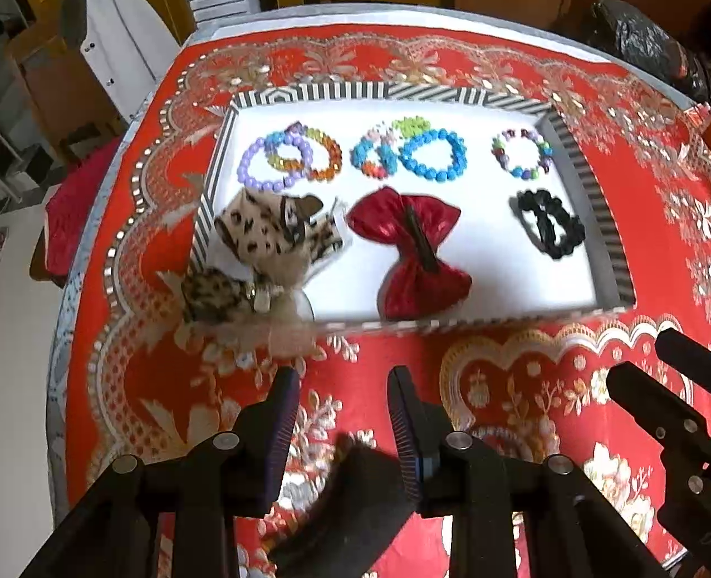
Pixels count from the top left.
farther from lens, the red cloth located at 538,375 or the point at 251,6 - the point at 251,6
lens-to-striped tray located at 588,192 distance - 25 cm
the point at 75,229 → the red cloth located at 538,375 length - 97 cm
the point at 87,156 camera distance - 74 cm
the point at 288,401 observed depth - 10 cm
camera depth of the point at 95,422 - 20 cm
depth separation the point at 531,112 to the point at 75,229 - 35 cm
dist the point at 264,142 to the striped tray located at 588,192 - 30 cm
